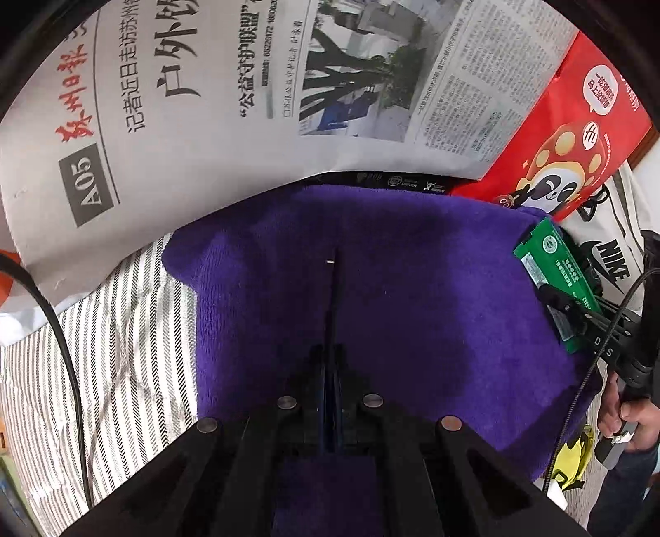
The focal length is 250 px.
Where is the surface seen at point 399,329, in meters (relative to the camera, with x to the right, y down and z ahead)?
(0.043, 0.025, 0.142)

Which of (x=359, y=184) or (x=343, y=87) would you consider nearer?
(x=343, y=87)

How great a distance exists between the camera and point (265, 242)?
0.12 meters

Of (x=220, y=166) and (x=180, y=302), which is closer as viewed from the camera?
(x=220, y=166)

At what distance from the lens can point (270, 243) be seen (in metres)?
0.12

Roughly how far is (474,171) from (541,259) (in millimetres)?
120

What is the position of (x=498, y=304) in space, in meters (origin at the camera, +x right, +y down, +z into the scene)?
(0.139, 0.014, 0.170)

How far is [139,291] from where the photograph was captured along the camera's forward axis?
0.12 metres

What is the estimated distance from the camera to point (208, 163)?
72 mm

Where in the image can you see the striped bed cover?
[124,339]

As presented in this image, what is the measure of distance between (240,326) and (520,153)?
0.23 metres

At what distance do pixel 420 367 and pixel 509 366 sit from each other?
88 millimetres

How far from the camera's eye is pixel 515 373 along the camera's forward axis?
15.0cm

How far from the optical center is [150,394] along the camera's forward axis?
0.10 m

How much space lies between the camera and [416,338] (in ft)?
0.47

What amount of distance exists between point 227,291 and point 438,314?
126 mm

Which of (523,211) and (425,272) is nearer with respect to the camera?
(425,272)

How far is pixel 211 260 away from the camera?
0.10 meters
